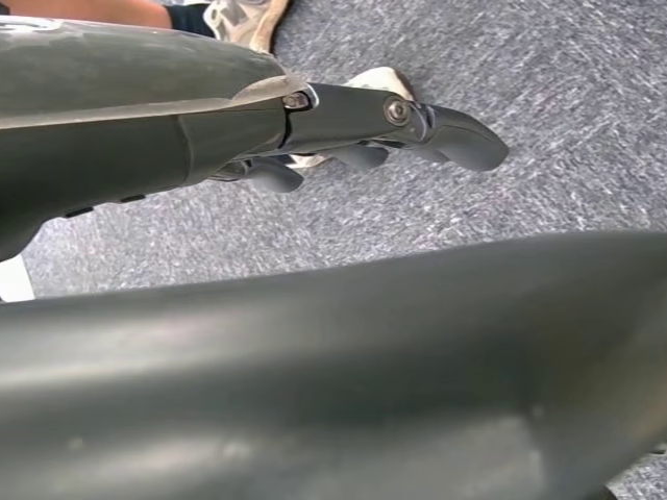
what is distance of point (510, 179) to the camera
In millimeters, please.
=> ~545mm.
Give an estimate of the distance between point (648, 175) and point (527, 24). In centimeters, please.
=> ~21.8cm.
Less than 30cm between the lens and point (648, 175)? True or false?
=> False.
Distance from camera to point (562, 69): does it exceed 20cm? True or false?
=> True.
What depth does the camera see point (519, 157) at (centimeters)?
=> ~53.5cm.
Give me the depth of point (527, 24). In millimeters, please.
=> ~506mm.
